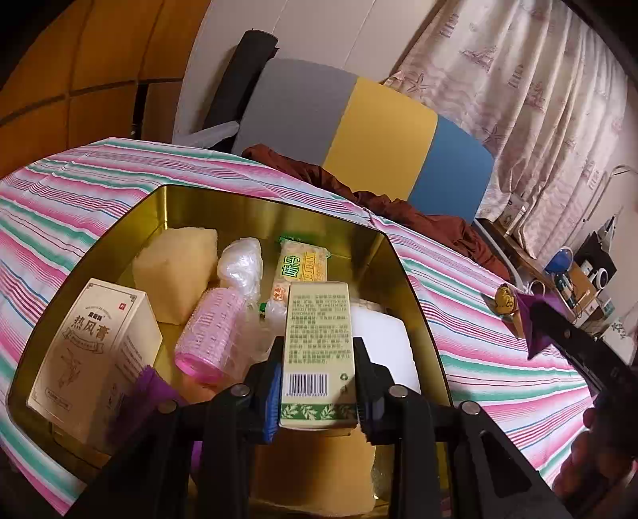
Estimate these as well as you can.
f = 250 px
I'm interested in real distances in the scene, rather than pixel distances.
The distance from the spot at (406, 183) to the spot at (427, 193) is 10.8 centimeters.
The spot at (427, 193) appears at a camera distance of 93.3 centimeters.
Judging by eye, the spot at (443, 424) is 6.4 centimeters from the camera.
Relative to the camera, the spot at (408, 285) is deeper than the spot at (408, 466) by 17.3 centimeters.
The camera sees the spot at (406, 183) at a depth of 91.5 centimeters.
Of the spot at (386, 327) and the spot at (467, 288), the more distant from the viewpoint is the spot at (467, 288).
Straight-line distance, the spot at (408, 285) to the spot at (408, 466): 18.9 centimeters.
